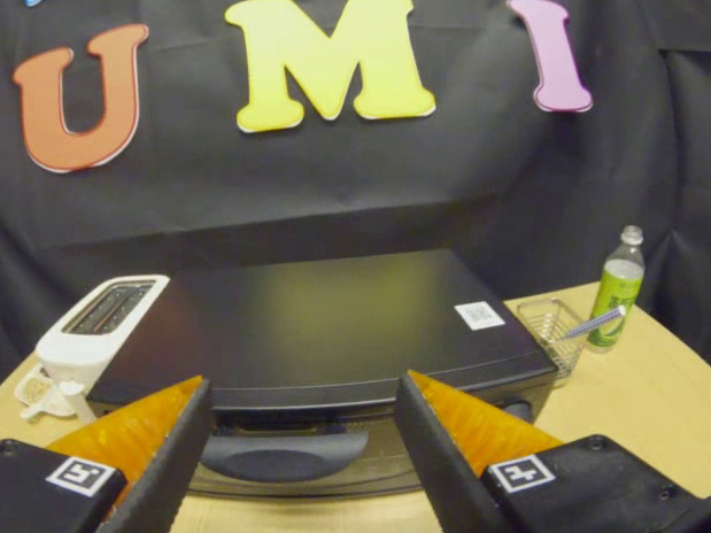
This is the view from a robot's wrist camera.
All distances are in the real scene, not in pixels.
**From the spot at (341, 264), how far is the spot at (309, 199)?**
About 25.4 cm.

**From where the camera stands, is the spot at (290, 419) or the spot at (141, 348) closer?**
The spot at (290, 419).

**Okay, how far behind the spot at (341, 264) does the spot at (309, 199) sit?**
About 21.0 cm.

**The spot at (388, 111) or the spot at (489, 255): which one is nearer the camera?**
The spot at (388, 111).

